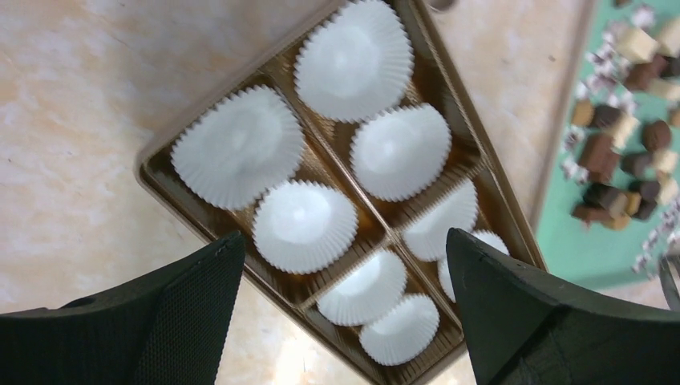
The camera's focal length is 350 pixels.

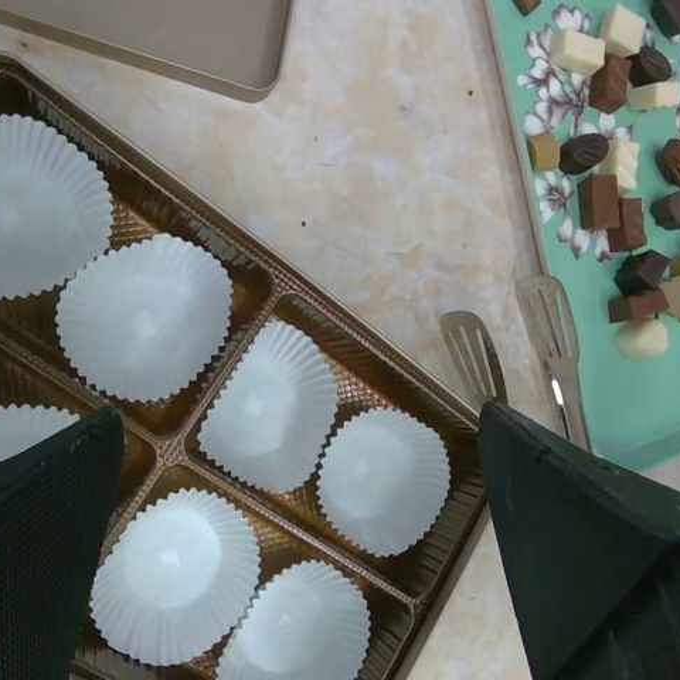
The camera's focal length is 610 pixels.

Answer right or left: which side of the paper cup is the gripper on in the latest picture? right
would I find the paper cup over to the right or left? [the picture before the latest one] left
